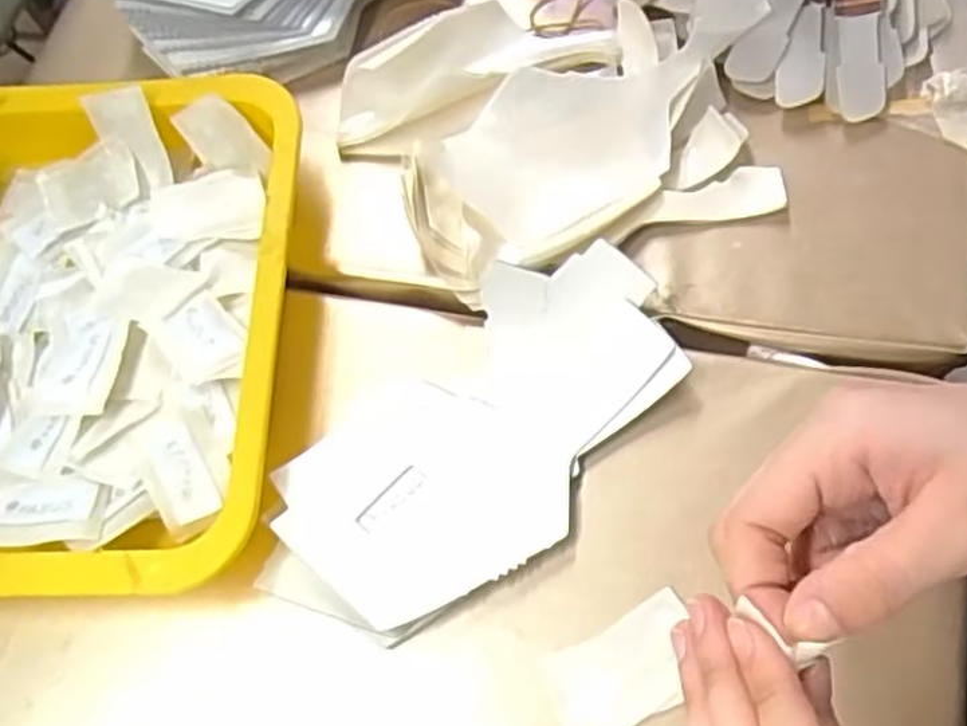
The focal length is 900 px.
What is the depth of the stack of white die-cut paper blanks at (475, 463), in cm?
40.1
